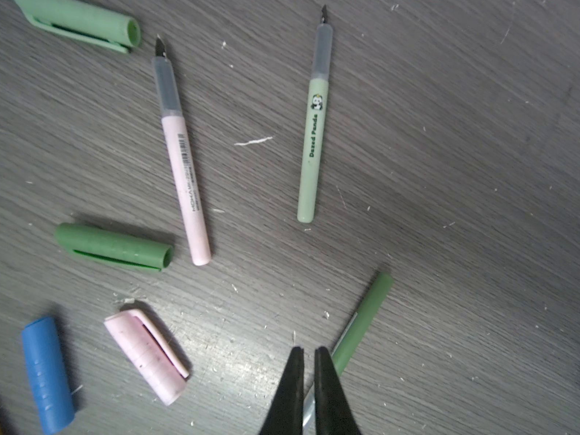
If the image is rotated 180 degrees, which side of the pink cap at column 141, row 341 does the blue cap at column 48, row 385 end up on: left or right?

right

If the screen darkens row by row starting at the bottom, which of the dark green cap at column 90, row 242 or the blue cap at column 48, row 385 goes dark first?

the blue cap

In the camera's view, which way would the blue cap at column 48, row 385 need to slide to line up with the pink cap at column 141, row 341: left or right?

right

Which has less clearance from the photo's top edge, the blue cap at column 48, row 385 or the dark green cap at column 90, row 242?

the dark green cap

